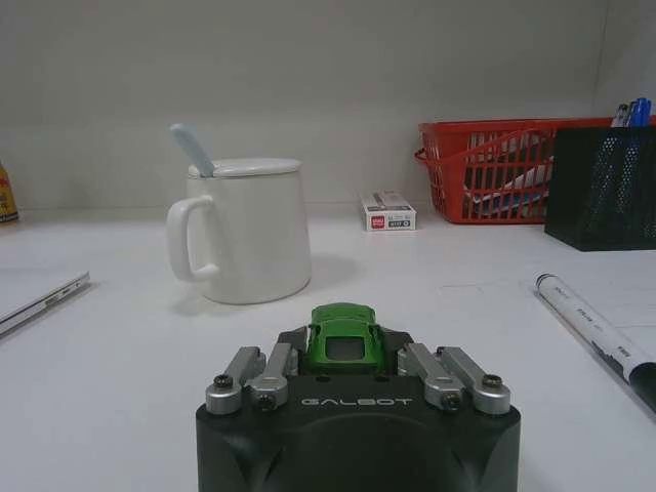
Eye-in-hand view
Of the spot at pixel (584, 325) and the spot at pixel (179, 179), the camera is closer to the spot at pixel (584, 325).
Of the spot at pixel (104, 159) and the spot at pixel (447, 55), the camera is closer to the spot at pixel (447, 55).
In camera coordinates, the spot at pixel (91, 128) has a depth of 604 mm.
